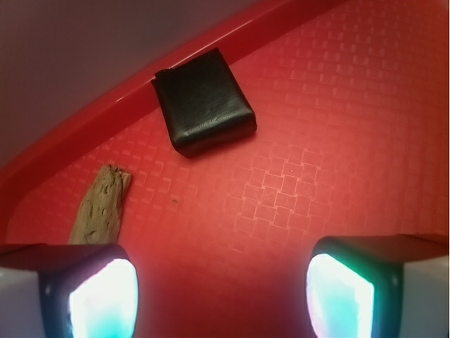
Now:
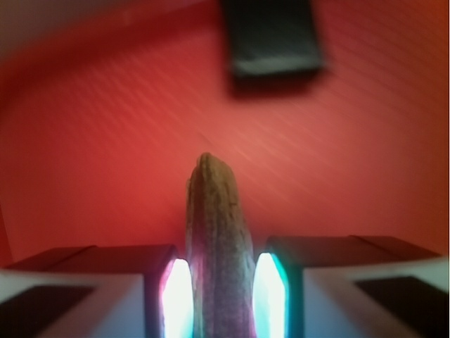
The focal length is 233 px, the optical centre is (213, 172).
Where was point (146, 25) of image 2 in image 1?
[109, 117]
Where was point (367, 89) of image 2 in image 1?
[301, 118]
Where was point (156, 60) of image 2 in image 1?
[120, 142]
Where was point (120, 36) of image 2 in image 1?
[91, 130]
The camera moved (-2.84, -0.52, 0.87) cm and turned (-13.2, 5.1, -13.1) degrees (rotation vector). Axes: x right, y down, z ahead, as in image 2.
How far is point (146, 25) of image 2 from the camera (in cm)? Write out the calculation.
In image 1: (109, 117)
Lens distortion: too large to triangulate
Depth: about 11.0 cm
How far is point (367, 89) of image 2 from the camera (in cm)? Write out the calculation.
In image 1: (301, 118)
Lens distortion: too large to triangulate
Depth: about 10.1 cm
